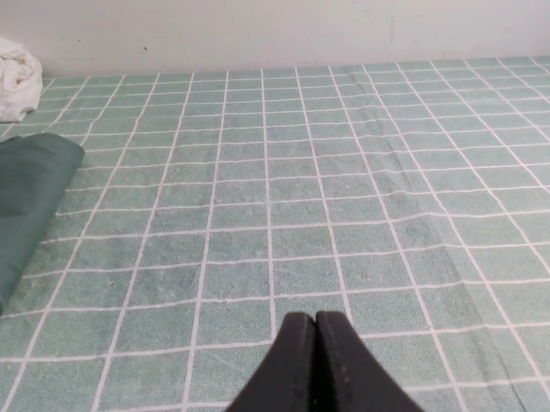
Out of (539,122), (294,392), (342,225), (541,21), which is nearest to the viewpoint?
(294,392)

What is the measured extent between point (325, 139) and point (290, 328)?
455 millimetres

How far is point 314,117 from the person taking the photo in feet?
1.964

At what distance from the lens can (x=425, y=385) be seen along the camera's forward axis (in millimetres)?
281

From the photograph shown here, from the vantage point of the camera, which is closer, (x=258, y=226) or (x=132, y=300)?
(x=132, y=300)

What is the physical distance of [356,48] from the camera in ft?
2.422

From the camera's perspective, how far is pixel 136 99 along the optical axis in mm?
664

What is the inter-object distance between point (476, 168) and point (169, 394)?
340 millimetres

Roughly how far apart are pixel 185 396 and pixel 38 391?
8.3 cm

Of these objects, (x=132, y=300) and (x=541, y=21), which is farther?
(x=541, y=21)

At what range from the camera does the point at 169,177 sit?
1.617ft

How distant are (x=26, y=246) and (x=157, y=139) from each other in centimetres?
22.2

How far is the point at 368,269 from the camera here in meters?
0.365

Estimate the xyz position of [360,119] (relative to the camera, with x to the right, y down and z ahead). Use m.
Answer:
(0.097, -0.097, 0.585)

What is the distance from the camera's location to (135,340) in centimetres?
32.1

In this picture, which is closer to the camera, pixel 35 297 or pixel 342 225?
pixel 35 297

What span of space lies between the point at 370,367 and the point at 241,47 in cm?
69.9

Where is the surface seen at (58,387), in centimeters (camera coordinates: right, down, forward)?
(-12.0, 10.1, 29.5)

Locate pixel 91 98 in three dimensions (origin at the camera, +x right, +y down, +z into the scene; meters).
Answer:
(-0.233, -0.137, 0.677)

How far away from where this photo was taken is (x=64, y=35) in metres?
0.729

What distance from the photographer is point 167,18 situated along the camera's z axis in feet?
2.343

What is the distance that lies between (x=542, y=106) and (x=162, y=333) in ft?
1.661

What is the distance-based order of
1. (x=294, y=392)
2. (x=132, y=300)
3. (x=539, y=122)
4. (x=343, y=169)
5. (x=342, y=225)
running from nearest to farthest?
(x=294, y=392)
(x=132, y=300)
(x=342, y=225)
(x=343, y=169)
(x=539, y=122)
